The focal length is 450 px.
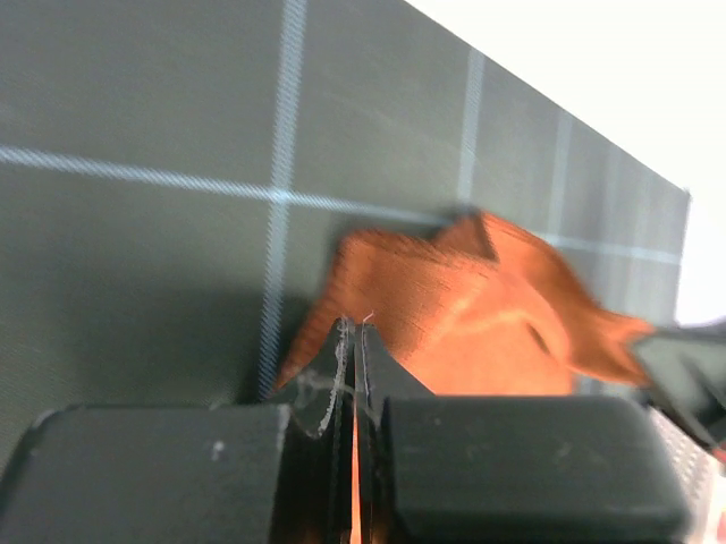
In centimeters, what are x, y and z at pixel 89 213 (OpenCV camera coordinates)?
(-6.6, -1.5, 10.5)

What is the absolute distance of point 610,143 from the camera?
35.4cm

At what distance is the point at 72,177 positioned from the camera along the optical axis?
10.2 centimetres

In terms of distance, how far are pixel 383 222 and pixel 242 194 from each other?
6.3 cm

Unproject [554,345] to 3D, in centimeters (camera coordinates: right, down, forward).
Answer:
(10.9, 4.0, 25.4)

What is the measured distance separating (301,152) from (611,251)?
33.7 centimetres

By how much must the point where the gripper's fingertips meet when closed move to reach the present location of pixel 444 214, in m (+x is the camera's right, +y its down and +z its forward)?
(0.040, -0.046, 0.056)

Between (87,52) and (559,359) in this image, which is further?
(559,359)

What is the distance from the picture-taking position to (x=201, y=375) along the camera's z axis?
5.12 inches

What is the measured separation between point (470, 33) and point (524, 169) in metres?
0.085

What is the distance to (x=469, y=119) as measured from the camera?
0.693ft

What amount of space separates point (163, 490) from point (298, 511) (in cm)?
1.9

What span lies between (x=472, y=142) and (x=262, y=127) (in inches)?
4.61

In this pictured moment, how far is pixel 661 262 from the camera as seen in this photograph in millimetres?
522

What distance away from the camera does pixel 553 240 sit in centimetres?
29.4

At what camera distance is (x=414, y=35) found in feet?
0.584

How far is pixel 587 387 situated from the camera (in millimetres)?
359

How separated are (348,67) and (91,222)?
0.099 metres

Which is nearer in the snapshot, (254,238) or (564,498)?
(564,498)

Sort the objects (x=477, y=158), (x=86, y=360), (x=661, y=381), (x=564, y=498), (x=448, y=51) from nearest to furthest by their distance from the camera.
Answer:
(x=564, y=498) → (x=86, y=360) → (x=448, y=51) → (x=477, y=158) → (x=661, y=381)

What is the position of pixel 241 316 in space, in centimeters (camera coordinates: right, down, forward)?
(-3.8, 1.3, 13.7)

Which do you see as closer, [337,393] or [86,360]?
[337,393]

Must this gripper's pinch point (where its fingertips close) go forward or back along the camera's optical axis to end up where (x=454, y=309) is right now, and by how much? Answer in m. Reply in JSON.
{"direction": "forward", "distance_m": 0.022}

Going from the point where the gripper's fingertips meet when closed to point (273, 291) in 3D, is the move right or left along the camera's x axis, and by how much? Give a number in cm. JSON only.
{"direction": "left", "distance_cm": 2.6}

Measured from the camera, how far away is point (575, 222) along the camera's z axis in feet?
1.043

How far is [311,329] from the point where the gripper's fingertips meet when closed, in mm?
16

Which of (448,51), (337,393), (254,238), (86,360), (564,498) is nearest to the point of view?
(564,498)
